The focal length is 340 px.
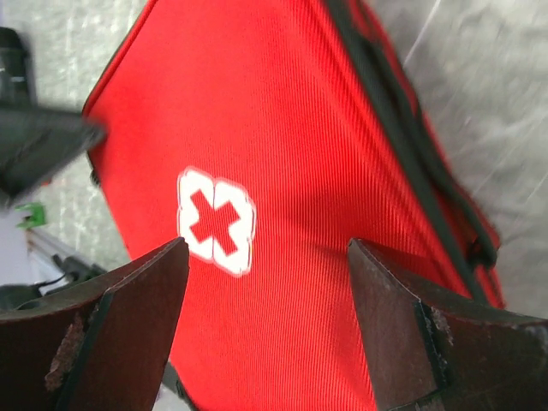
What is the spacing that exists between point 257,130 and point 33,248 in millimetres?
740

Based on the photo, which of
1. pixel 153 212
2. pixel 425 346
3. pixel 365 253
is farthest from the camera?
pixel 153 212

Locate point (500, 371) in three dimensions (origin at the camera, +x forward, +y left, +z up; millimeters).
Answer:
(52, -34, -26)

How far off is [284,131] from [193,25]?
7.3 centimetres

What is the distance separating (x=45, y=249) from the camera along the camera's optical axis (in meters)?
0.649

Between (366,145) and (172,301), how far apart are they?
9.4 cm

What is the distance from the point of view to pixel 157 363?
0.111 metres

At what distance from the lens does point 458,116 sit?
0.621 ft

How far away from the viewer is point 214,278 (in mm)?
201

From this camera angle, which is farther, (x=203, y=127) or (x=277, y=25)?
(x=203, y=127)

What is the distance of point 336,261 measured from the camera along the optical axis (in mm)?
152

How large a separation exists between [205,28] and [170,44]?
0.029m

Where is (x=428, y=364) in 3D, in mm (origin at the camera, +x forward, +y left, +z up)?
(69, -30, -33)

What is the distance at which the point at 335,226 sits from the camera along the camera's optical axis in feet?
0.488

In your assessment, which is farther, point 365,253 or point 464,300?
point 365,253

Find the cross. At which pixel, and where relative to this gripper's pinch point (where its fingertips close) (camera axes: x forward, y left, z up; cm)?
(216, 222), offset (4.0, 3.1, 0.8)

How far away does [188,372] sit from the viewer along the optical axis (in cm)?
24.5

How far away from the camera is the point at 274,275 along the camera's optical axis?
175 millimetres
